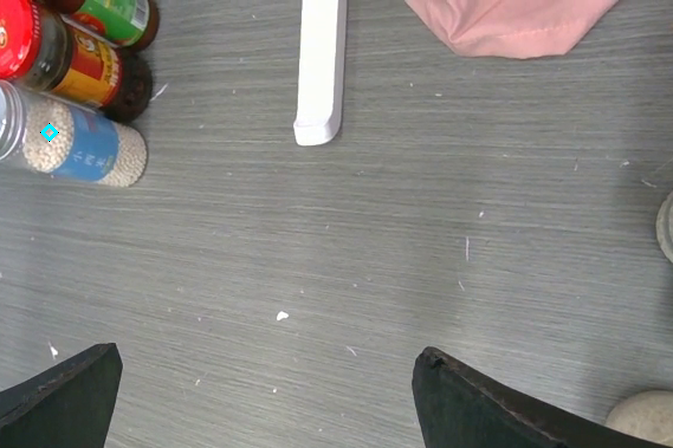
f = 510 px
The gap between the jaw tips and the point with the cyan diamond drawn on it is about thirty-two centimetres.
